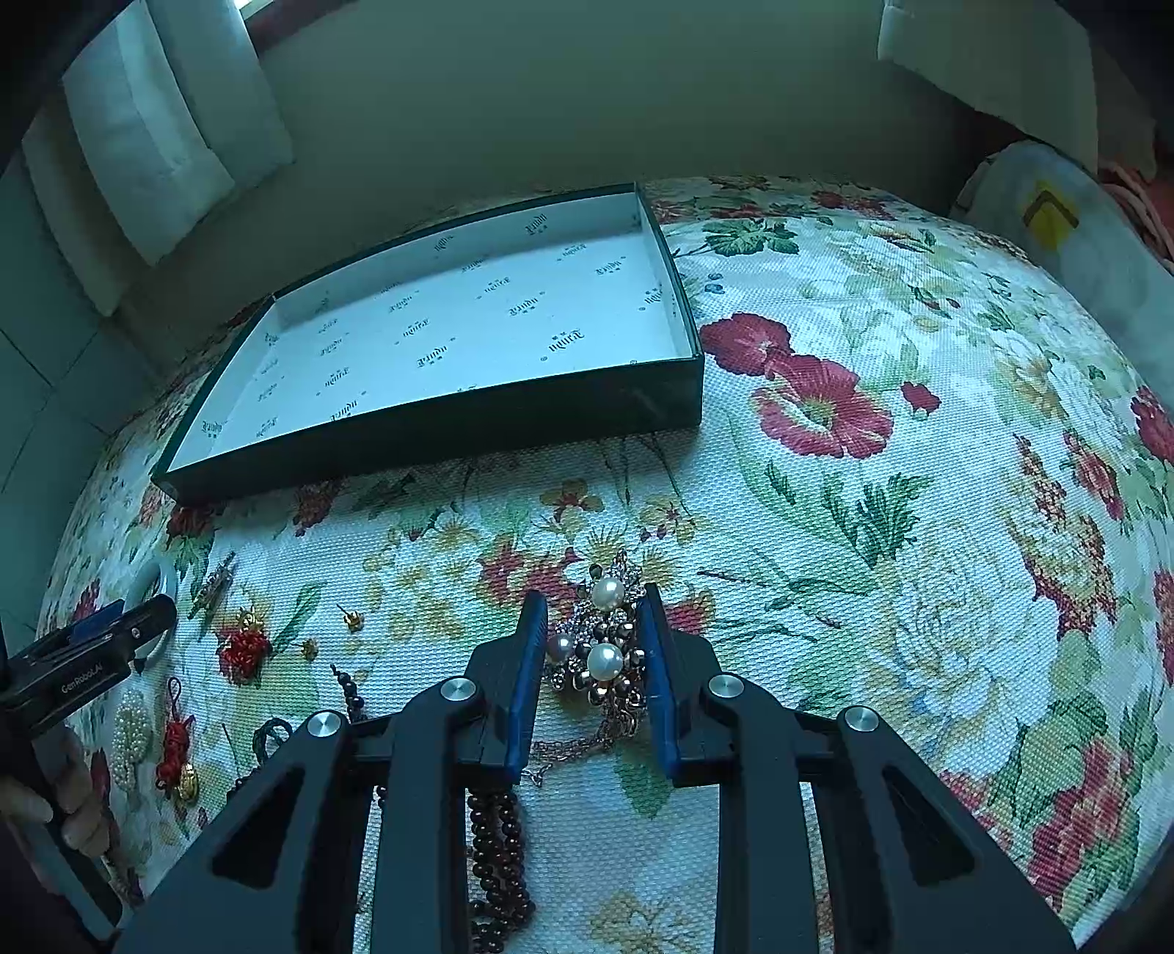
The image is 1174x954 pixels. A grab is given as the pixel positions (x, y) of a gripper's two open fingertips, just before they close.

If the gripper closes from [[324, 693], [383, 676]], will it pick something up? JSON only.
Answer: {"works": true}

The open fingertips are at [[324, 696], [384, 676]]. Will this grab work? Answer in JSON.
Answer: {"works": true}

